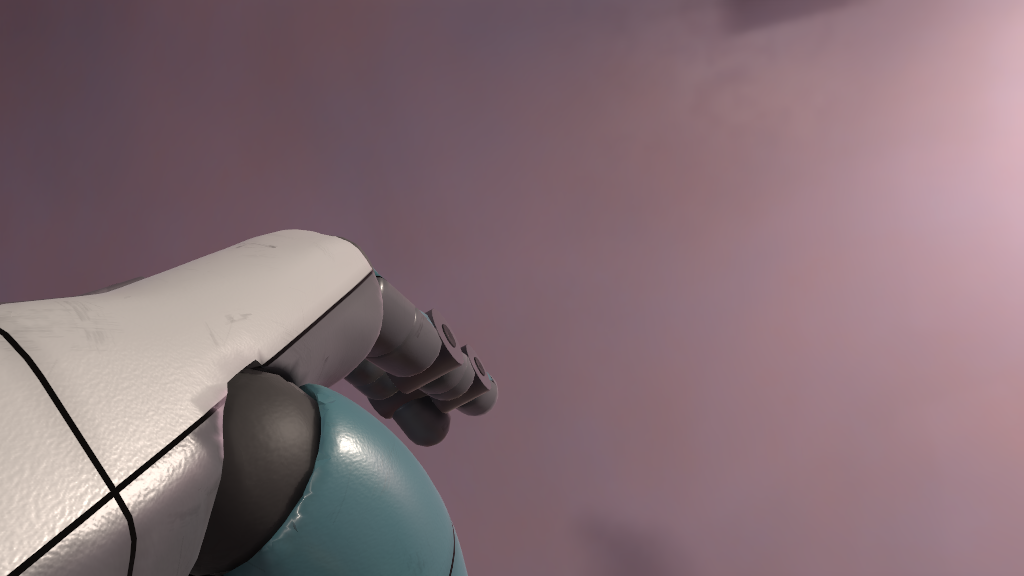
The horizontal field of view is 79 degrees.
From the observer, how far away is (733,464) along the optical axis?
1.722ft

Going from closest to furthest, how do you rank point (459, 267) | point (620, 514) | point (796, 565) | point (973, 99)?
point (973, 99)
point (796, 565)
point (620, 514)
point (459, 267)

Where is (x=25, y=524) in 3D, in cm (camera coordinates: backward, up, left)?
(-6.1, -2.3, 4.7)

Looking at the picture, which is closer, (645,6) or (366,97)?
(645,6)

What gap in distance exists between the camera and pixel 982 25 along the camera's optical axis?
0.462 meters

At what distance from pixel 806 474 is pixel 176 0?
3.042ft

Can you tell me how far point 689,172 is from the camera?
54.7cm

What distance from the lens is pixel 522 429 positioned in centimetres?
60.6

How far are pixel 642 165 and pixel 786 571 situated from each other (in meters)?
0.360

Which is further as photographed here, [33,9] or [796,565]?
[33,9]

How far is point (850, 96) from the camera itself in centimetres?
49.7

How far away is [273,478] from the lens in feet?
0.286

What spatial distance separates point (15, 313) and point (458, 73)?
61.8cm

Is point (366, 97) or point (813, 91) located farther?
point (366, 97)

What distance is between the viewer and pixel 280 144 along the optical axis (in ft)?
2.456

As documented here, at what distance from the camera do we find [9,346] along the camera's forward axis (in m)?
0.069

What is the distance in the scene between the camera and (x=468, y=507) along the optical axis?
62.8 centimetres

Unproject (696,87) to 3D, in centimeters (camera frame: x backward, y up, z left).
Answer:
(-54.7, 17.5, -16.1)

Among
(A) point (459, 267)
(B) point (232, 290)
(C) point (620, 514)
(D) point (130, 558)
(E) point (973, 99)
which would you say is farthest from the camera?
(A) point (459, 267)

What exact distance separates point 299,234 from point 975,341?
50.1 centimetres

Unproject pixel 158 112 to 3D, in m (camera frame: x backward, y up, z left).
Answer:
(-0.842, 0.236, 0.475)

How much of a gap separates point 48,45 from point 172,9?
0.276 meters

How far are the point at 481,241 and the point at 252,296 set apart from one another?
52.9 cm
